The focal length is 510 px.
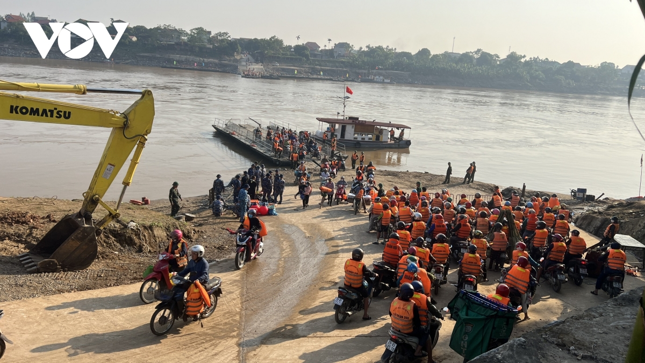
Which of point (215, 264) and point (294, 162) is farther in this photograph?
point (294, 162)

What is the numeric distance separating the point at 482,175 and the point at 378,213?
2285 centimetres

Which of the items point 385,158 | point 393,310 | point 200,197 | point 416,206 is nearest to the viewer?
point 393,310

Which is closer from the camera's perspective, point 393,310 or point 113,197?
point 393,310

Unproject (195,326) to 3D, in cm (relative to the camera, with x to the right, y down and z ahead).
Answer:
(-224, 255, 901)

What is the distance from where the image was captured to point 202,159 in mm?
34219

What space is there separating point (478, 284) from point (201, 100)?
211 feet

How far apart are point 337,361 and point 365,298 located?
1.74 metres

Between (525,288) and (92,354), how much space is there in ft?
24.2

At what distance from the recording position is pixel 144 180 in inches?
1075

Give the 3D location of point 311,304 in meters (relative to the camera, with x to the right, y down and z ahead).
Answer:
(-0.22, 2.48, 10.38)

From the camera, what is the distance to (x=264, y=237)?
49.8 ft

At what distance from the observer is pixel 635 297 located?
844 centimetres

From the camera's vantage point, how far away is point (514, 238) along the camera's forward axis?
13789mm

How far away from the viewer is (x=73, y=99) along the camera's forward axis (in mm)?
57594

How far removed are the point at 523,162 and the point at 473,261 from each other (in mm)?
35594

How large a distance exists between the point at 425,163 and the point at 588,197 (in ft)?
48.8

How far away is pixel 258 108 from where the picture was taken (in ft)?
220

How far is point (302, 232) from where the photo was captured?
1612 cm

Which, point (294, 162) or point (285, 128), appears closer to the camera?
point (294, 162)

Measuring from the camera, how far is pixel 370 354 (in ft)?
26.8

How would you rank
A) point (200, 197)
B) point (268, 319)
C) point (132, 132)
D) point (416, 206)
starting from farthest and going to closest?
1. point (200, 197)
2. point (416, 206)
3. point (132, 132)
4. point (268, 319)

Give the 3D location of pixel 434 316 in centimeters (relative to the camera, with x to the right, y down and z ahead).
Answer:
(175, 210, 798)
